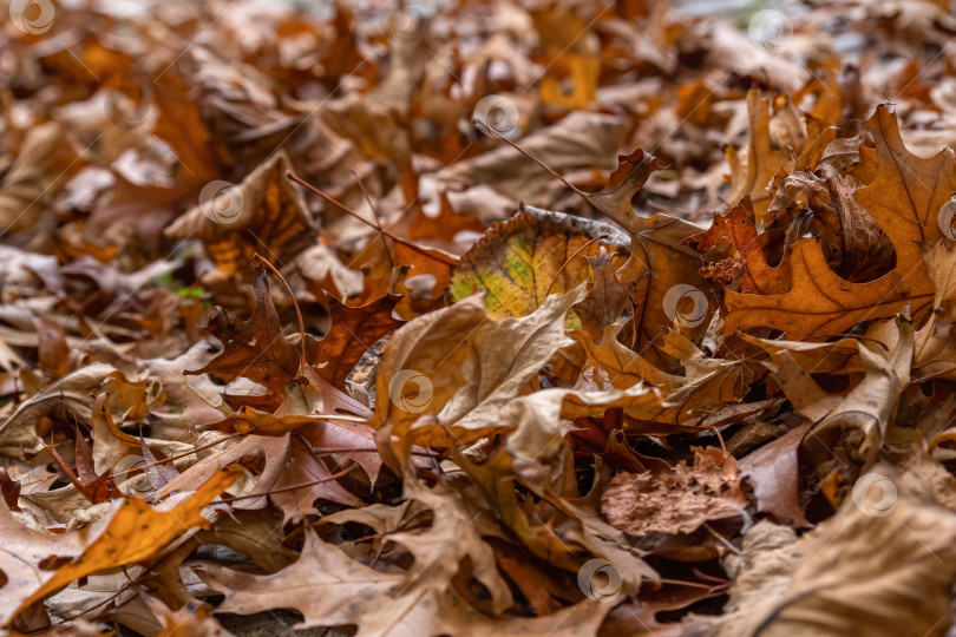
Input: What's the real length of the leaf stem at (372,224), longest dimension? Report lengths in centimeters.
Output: ~7.6 cm.
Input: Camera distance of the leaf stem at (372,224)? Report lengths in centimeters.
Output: ~45.0 cm.
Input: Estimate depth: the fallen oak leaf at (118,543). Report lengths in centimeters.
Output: ~34.2 cm.
